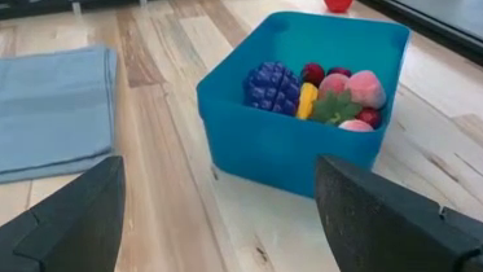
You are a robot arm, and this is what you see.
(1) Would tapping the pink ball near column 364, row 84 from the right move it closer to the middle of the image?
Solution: yes
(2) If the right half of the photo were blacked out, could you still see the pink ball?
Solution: no
